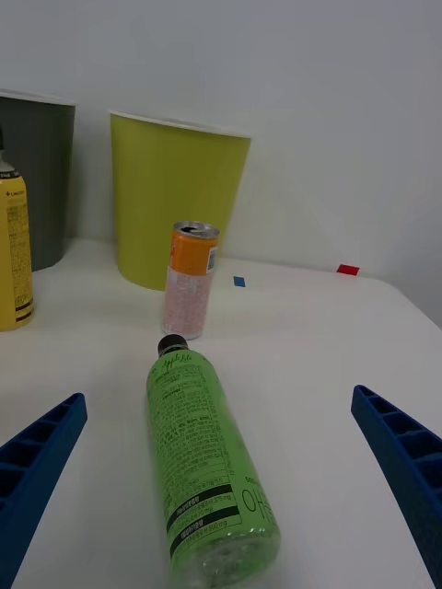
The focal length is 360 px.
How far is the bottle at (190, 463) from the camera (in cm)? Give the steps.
Real size ≈ 6.5 cm
Edge pixels: (155, 469), (248, 454)
Size in pixels = √((248 − 155)² + (469 − 454)²) = 94 px
Depth = focal length × real size ÷ size in pixels = 360 × 6.5 ÷ 94 = 24.9 cm
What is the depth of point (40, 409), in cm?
31.1
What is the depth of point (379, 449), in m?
0.119
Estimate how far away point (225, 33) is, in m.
0.531
